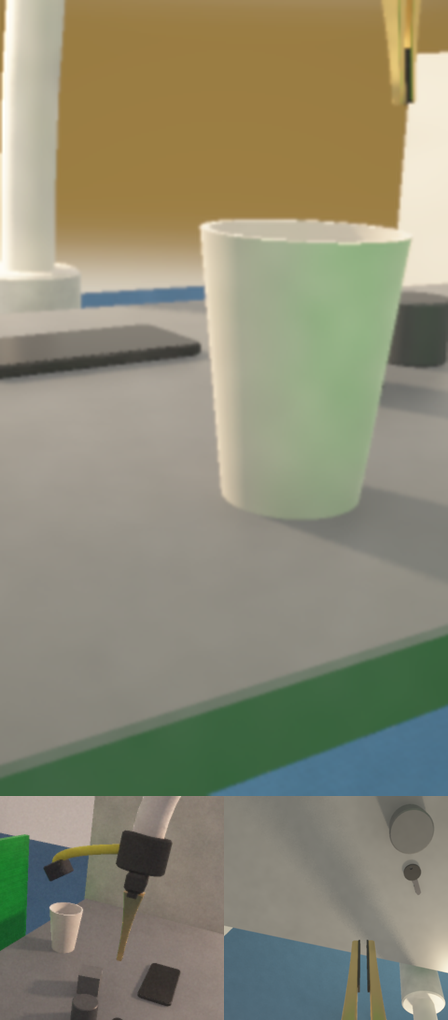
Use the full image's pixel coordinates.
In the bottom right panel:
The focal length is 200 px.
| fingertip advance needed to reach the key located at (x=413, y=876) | 0.152 m. |
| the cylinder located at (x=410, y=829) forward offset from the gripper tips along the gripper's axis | 0.120 m. |
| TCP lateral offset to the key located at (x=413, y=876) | 0.072 m to the right. |
